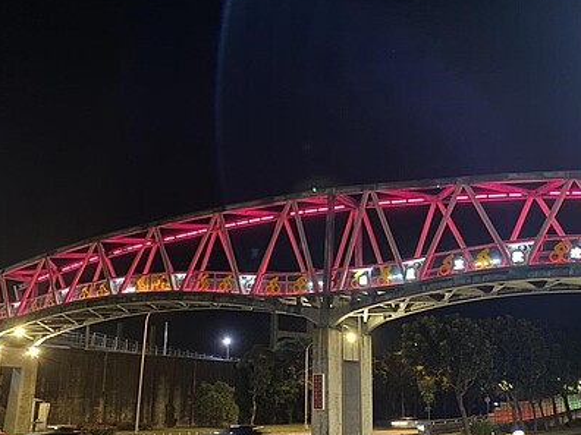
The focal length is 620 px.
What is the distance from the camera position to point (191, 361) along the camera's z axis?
6450cm

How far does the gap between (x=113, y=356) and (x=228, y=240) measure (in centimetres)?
2680

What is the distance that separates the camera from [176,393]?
62746 millimetres

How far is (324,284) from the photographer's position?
112 ft

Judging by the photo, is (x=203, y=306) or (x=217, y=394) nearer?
(x=203, y=306)

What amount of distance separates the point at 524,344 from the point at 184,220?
102ft

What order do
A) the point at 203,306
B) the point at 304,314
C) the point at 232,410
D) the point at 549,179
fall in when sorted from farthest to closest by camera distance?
1. the point at 232,410
2. the point at 203,306
3. the point at 304,314
4. the point at 549,179

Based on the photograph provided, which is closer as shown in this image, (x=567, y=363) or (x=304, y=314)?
(x=304, y=314)

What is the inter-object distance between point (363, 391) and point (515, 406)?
26641 mm

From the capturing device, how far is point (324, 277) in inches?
1345

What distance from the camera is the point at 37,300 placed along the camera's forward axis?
4967cm

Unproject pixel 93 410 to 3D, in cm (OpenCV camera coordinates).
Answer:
(-1770, 1745, 5634)

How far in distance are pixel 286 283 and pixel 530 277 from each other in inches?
536

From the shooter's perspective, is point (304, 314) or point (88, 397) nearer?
point (304, 314)

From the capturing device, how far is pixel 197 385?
2533 inches

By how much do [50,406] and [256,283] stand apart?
1132 inches

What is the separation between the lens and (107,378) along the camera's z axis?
5759cm

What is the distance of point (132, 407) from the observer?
194 ft

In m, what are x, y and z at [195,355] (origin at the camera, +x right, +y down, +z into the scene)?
(-10.56, 15.48, 69.88)

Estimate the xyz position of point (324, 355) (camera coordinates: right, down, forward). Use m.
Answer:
(1.85, 7.39, 32.98)

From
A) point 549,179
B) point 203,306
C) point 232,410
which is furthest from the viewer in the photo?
point 232,410

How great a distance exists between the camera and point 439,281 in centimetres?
3098

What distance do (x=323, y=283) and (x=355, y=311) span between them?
266 centimetres
